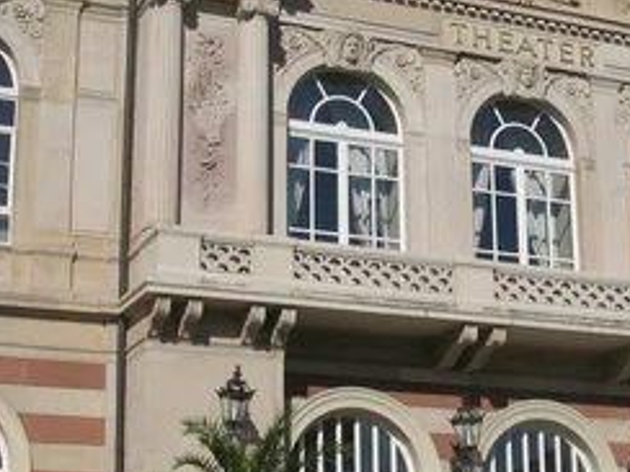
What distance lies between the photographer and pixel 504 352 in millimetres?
26222

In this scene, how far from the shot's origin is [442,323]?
25.1 meters

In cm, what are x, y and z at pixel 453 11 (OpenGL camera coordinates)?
(243, 396, -2780)

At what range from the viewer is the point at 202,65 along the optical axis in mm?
25202

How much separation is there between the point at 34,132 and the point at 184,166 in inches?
98.2

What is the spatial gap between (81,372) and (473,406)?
6.41 metres

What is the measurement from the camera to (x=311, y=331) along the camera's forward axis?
2497 centimetres

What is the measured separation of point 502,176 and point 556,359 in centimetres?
341

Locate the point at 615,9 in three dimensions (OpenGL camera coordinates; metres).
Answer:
(5.66, 4.28, -29.49)

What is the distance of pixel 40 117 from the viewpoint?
2525 centimetres

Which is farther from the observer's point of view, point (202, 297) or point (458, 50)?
point (458, 50)

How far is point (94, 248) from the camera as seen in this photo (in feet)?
82.1

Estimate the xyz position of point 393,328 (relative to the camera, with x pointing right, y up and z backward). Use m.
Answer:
(1.26, -1.48, -25.24)

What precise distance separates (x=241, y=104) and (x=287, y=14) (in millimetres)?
2295

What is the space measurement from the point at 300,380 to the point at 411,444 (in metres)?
2.13

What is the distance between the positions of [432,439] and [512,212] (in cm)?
459

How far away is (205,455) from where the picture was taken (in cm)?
2324

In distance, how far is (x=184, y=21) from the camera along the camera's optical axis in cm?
2533

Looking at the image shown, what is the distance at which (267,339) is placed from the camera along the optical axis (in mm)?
24146

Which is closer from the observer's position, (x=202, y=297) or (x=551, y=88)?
(x=202, y=297)
